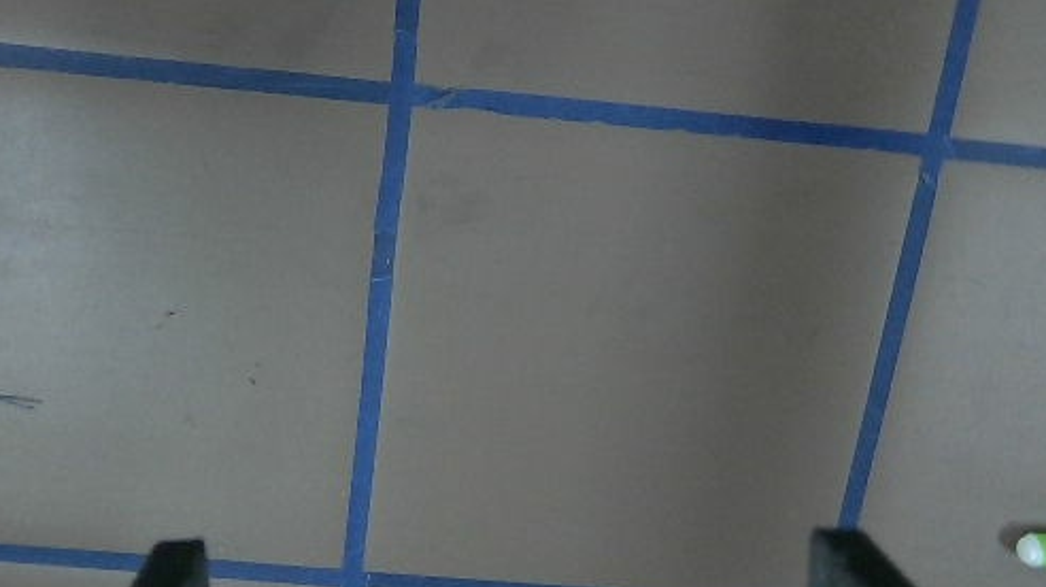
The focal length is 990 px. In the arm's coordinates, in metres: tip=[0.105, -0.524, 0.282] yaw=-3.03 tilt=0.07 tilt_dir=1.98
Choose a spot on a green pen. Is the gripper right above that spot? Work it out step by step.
Green pen: pixel (1036, 549)
Going straight down, the gripper lands at: (444, 216)
Offset right in the picture ≈ 0.288 m
Offset up in the picture ≈ -0.175 m
Picture right, in the arm's axes = (cos(yaw), sin(yaw)) = (cos(-3.03), sin(-3.03)) = (-0.994, -0.111)
Picture up, in the arm's axes = (-sin(yaw), cos(yaw)) = (0.111, -0.994)
Move = offset right × picture right + offset up × picture up = 0.288 × (-0.994, -0.111) + (-0.175) × (0.111, -0.994) = (-0.306, 0.142) m
Target = tip + move = (0.105, -0.524) + (-0.306, 0.142) = (-0.201, -0.382) m
Distance to move = √((-0.306)² + 0.142²) = 0.337 m
Lined up (within 0.02 m)? 0.337 ≥ 0.02, so no
